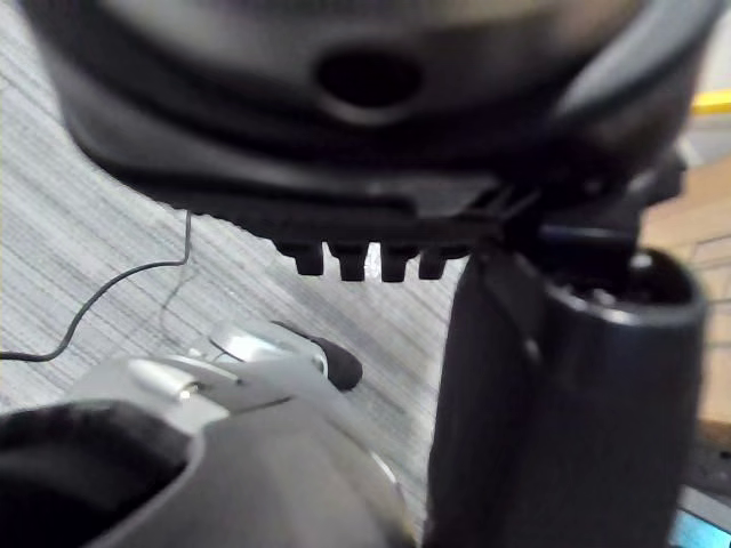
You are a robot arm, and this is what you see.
Prompt: From where this photo was taken, how far away is the point at (9,207)? Report lengths in cm. A rough figure will do.
Response: 46cm

Prompt: From where this photo was taken, how far away is the point at (641,499)? Report lengths in cm. A rough figure will do.
Response: 4cm

Prompt: From where this photo was taken, how far away is the point at (227,475)? Report lengths in cm. A rough figure will do.
Response: 6cm

Prompt: From where this photo was taken, how far away is the point at (360,292)? Report lengths in cm. A rough figure will do.
Response: 59cm

